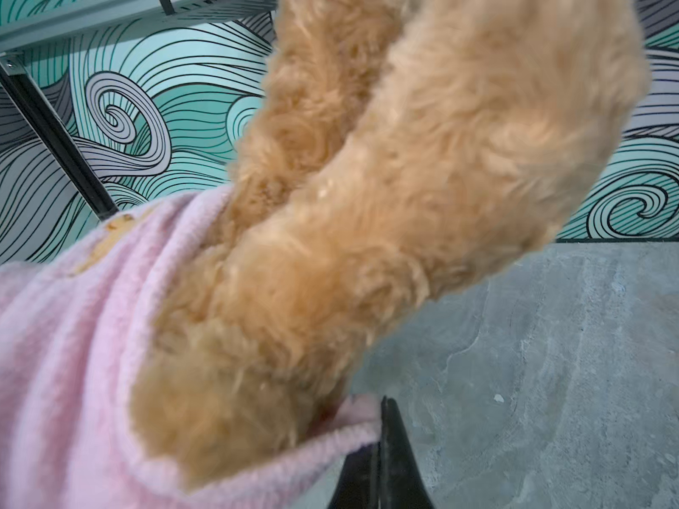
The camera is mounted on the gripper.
distance camera point <73, 33>
Answer in millimeters. Digits only.

534

Which of point <103, 173> and point <547, 432> is at the front, depth-wise?

point <547, 432>

Camera-to-point <631, 170> range? Answer in millimeters. Digits only.

358

Let me know the depth of point <524, 306>. Answer in millimeters. Digits only.

329

Calculate the distance from point <353, 205> to point <547, 432>. Answer in millimeters. Digits only.

283

How much distance separates the camera from point <353, 205>? Answer in millimeters. Digits only.

64

How far away from the viewer does point <641, 121> sit? Answer in millimeters. Digits only.

325

